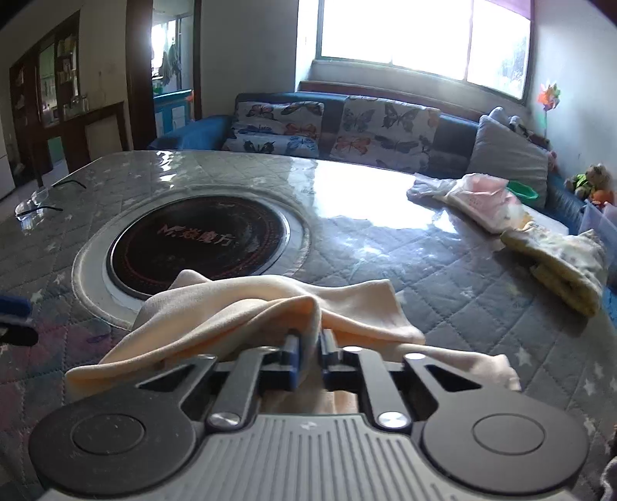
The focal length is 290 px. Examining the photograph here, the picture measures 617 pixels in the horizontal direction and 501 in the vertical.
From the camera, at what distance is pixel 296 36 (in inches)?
59.40

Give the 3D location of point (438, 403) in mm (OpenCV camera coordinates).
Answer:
(33, 35, 61)

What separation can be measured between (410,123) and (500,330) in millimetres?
1667

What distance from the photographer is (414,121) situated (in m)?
1.522

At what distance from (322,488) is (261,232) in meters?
0.329

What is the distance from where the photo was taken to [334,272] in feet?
0.959

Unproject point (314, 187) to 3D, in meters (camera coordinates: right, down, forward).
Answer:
(0.007, -0.131, 0.463)

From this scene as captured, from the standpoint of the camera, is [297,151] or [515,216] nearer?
[515,216]

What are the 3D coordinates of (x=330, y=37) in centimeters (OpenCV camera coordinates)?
(19.2, -213.4, 202.0)

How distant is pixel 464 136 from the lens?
5.066ft

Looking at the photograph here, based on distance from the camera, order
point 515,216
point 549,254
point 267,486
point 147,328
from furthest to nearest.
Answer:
point 515,216
point 549,254
point 147,328
point 267,486

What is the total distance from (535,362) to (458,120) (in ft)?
6.115

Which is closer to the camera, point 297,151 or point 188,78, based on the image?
point 297,151

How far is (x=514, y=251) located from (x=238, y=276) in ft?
1.275

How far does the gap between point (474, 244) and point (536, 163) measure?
175.0 cm

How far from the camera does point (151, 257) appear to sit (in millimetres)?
301

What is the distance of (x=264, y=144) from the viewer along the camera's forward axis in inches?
63.28

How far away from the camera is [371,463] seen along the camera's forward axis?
0.152 ft

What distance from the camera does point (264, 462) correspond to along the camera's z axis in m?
0.047

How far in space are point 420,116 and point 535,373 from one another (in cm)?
174.0

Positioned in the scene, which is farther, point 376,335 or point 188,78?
point 188,78

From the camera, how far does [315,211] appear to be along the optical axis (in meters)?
0.395

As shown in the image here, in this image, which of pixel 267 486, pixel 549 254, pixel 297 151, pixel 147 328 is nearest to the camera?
pixel 267 486
